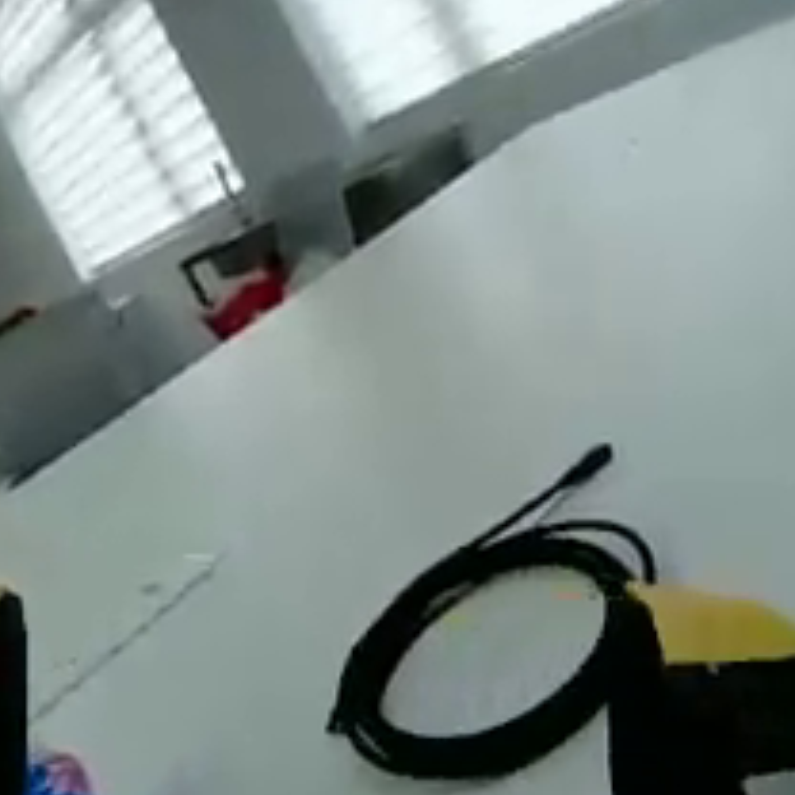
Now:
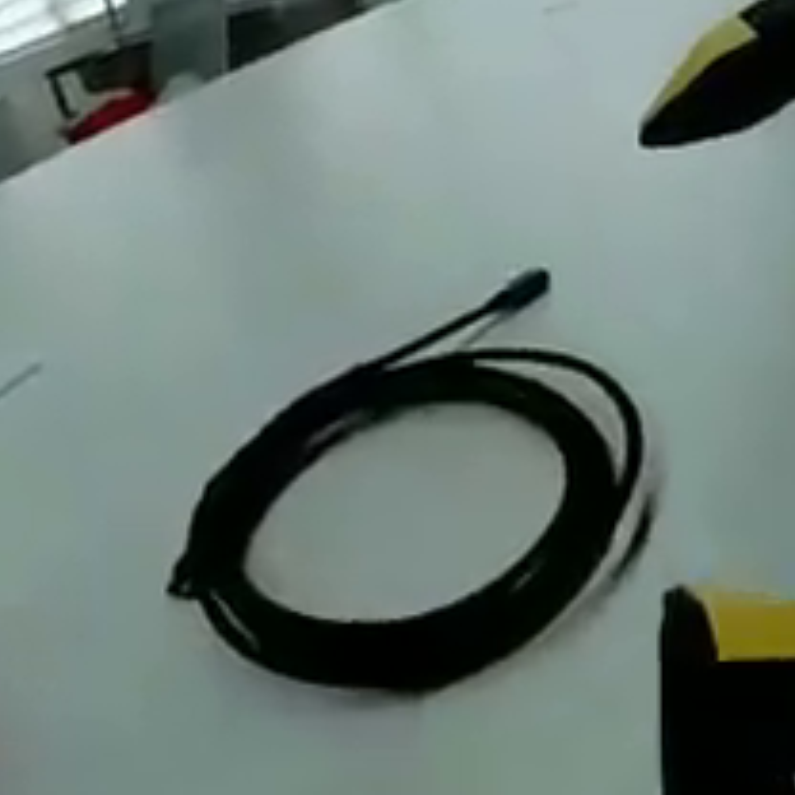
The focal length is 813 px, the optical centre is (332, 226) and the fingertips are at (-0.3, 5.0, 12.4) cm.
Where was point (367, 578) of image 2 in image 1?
[468, 703]
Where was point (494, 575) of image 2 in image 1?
[556, 688]
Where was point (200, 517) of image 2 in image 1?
[347, 676]
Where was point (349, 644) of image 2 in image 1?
[456, 751]
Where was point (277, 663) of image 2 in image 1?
[405, 770]
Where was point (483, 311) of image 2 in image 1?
[556, 488]
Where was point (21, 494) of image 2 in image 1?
[211, 672]
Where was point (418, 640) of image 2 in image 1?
[505, 741]
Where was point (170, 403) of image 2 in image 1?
[325, 581]
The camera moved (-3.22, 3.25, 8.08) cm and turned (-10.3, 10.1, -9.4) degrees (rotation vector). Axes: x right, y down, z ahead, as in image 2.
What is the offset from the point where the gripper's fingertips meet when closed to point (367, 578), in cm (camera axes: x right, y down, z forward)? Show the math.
In image 1: (468, 703)
Lens distortion: too large to triangulate
Estimated depth ~ 20.7 cm
Right of the camera ~ 1.0 cm
Down from the camera ~ 9.6 cm
Offset = (right, down, depth) - fingertips = (1.0, 9.6, 20.7) - (-0.3, 5.0, 12.4) = (1.3, 4.6, 8.3) cm
Would the fingertips close on that exact spot? no
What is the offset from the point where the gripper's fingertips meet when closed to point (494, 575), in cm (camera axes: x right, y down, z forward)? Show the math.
In image 1: (556, 688)
Lens distortion: too large to triangulate
Estimated depth ~ 19.3 cm
Right of the camera ~ 4.2 cm
Down from the camera ~ 9.0 cm
Offset = (right, down, depth) - fingertips = (4.2, 9.0, 19.3) - (-0.3, 5.0, 12.4) = (4.5, 4.0, 6.9) cm
Would the fingertips close on that exact spot? no
